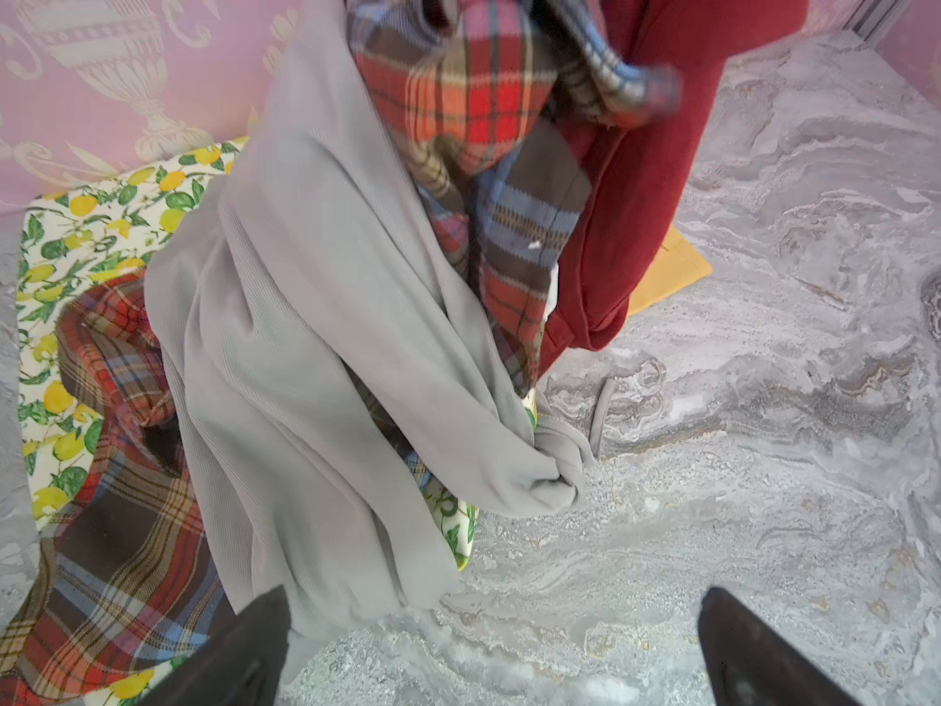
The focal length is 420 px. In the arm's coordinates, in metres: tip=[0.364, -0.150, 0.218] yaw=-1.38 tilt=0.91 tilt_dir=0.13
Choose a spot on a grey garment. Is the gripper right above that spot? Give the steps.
Grey garment: at (300, 327)
Where the gripper would land: (465, 597)
Error right in the image ≈ -0.077 m
Error up in the image ≈ 0.099 m
Image right, in the arm's axes = (cos(yaw), sin(yaw)) = (cos(-1.38), sin(-1.38)) = (0.190, -0.982)
Image up, in the arm's axes = (-sin(yaw), cos(yaw)) = (0.982, 0.190)
Move = error right × image right + error up × image up = -0.077 × (0.190, -0.982) + 0.099 × (0.982, 0.190) = (0.083, 0.094) m
Target = tip + move = (0.364, -0.150) + (0.083, 0.094) = (0.447, -0.056) m
Length of the move = √(0.083² + 0.094²) = 0.125 m
Lined up (within 0.02 m)? 0.125 ≥ 0.02, so no
